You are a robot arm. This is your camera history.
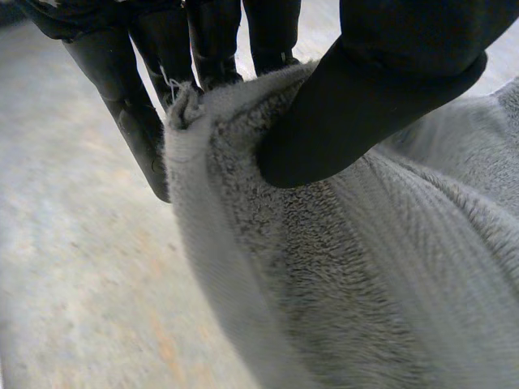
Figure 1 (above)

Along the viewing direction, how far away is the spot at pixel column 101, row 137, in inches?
about 28.8 inches
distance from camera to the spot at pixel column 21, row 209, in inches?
about 24.9 inches
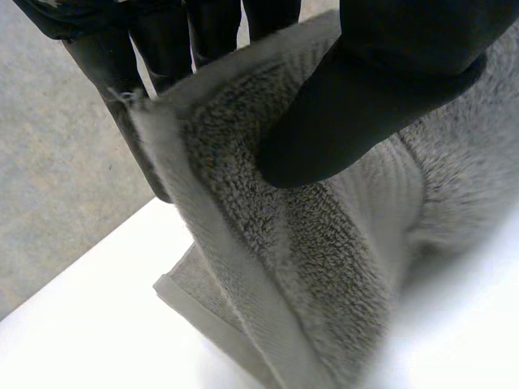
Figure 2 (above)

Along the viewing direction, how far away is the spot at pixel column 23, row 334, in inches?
about 18.4 inches
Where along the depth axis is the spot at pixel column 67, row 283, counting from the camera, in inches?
about 21.2 inches
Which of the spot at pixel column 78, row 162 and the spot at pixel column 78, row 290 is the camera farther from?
the spot at pixel column 78, row 162
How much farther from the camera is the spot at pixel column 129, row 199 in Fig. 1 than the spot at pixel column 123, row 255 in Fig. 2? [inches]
4.0 inches
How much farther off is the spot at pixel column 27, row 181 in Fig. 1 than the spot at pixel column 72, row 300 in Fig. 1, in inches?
about 5.9 inches
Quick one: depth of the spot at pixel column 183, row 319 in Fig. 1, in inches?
about 19.5 inches
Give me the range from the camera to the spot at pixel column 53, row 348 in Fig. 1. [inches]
about 19.1 inches
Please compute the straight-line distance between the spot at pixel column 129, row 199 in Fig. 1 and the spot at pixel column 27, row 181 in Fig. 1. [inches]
about 9.6 inches
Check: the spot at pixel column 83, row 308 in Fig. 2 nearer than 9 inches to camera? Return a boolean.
false
